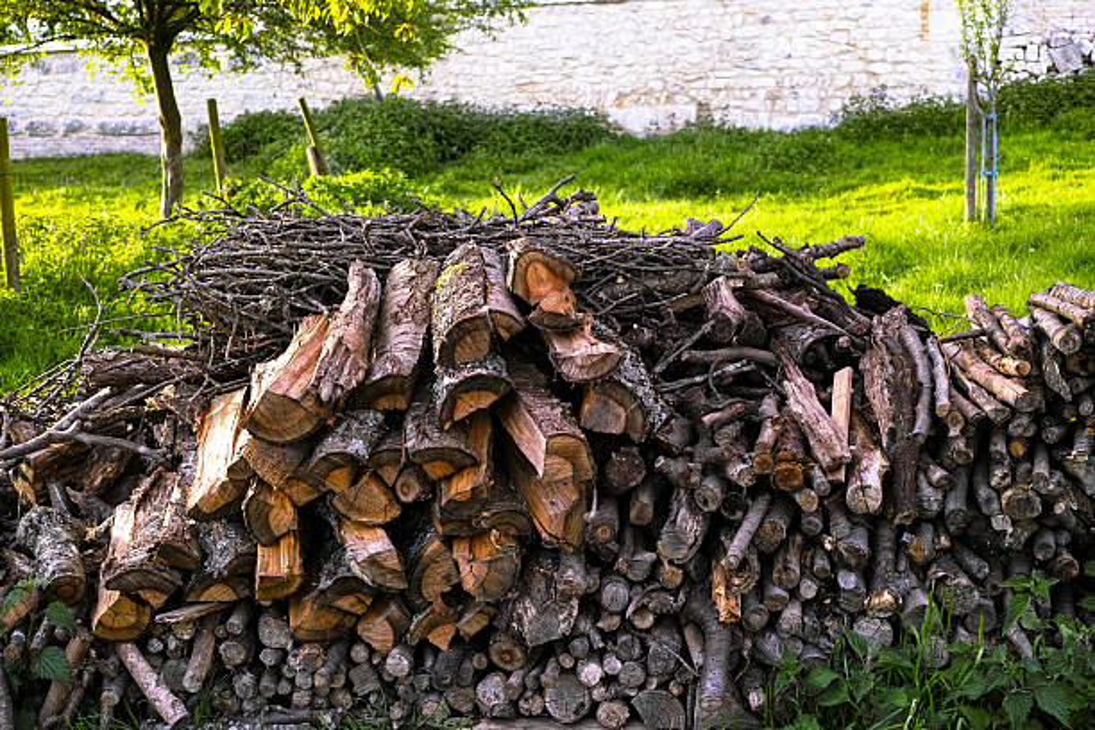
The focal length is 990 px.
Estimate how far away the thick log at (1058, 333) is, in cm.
334.2
